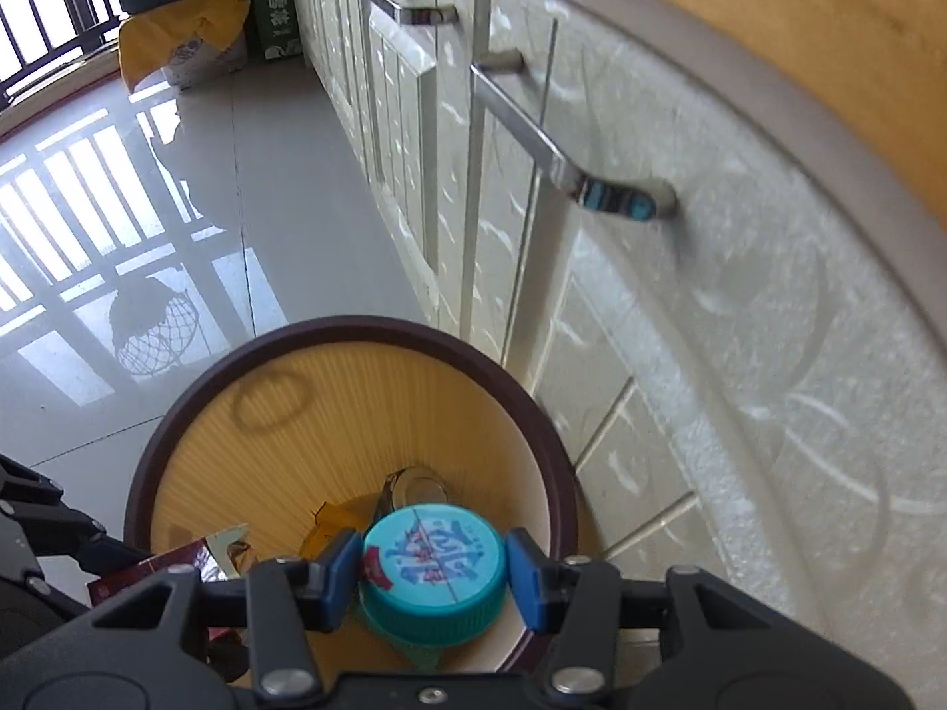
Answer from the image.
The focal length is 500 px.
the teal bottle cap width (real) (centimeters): 3.8
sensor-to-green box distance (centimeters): 89.8
